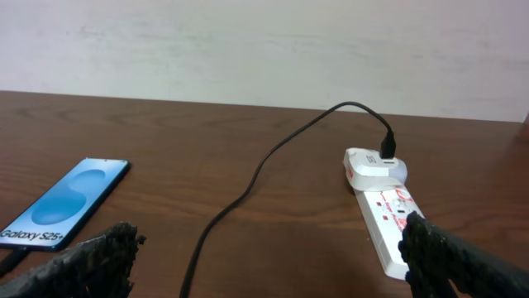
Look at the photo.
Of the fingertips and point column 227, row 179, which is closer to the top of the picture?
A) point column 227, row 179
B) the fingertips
A
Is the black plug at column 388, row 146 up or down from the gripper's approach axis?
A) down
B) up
A
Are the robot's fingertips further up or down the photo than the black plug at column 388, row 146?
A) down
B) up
A
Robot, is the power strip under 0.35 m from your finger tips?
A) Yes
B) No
A
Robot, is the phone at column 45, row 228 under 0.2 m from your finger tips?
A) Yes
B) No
B
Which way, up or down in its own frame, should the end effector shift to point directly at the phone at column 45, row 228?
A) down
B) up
A
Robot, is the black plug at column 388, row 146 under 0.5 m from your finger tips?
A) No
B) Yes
B
